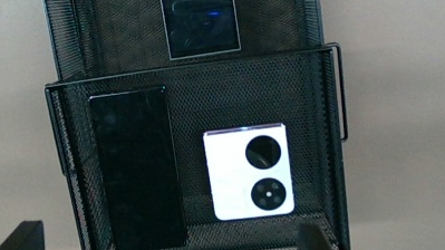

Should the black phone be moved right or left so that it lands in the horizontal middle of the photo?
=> Right.
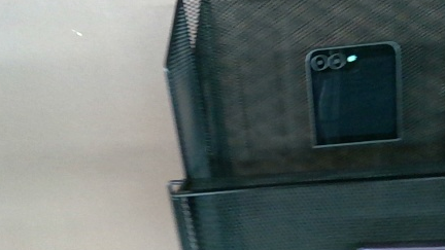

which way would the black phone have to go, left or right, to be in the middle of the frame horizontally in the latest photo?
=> Left.
